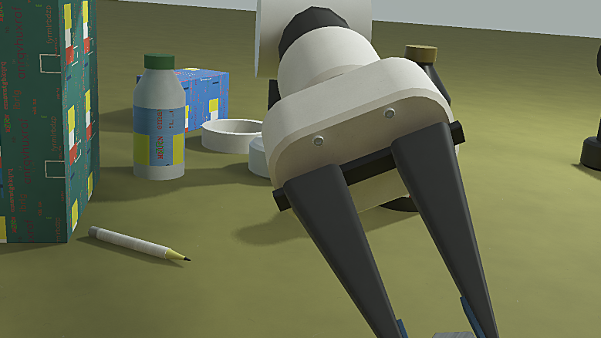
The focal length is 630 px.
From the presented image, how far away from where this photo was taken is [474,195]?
0.666 metres

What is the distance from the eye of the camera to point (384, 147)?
11.38 inches

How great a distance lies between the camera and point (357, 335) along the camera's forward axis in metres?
0.379

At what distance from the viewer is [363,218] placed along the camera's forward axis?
57.5cm

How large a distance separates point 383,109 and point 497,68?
1.824 metres

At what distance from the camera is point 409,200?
0.598 meters

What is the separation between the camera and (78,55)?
50.8 centimetres

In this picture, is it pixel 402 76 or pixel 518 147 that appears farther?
pixel 518 147

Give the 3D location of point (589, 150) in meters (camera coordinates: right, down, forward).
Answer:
(0.373, -0.023, 0.806)

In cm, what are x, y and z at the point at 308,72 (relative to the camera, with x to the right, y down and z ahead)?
(0.4, -5.0, 32.1)

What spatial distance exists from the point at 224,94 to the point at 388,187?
2.169 ft

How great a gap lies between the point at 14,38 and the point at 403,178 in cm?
30.6

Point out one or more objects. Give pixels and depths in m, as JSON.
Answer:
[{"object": "bottle", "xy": [159, 120], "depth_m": 0.629}, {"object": "pen", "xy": [135, 244], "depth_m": 0.471}]

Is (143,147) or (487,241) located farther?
(143,147)

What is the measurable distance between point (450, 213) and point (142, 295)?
24.4 cm

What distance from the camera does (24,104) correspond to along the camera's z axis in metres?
0.446

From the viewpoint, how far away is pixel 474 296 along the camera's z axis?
0.673ft
